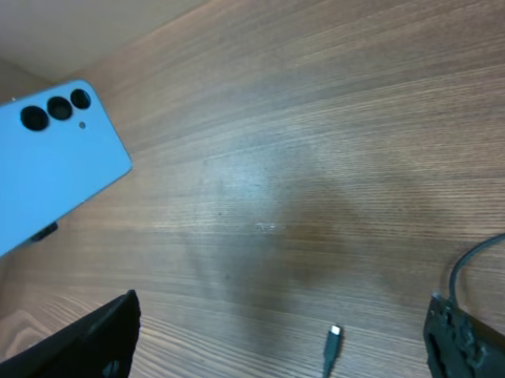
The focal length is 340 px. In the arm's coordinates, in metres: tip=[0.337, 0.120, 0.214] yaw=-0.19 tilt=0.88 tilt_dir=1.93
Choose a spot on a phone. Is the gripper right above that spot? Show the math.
Phone: pixel (39, 155)
Where the gripper would land: (432, 297)
Offset right in the picture ≈ -0.167 m
Offset up in the picture ≈ 0.082 m
Picture right, in the arm's axes = (cos(yaw), sin(yaw)) = (cos(-0.19), sin(-0.19)) = (0.982, -0.189)
Picture up, in the arm's axes = (-sin(yaw), cos(yaw)) = (0.189, 0.982)
Move = offset right × picture right + offset up × picture up = -0.167 × (0.982, -0.189) + 0.082 × (0.189, 0.982) = (-0.148, 0.112) m
New position = tip + move = (0.337, 0.120) + (-0.148, 0.112) = (0.189, 0.232) m
Distance to move = √((-0.148)² + 0.112²) = 0.186 m
Lined up (within 0.02 m)? 0.186 ≥ 0.02, so no
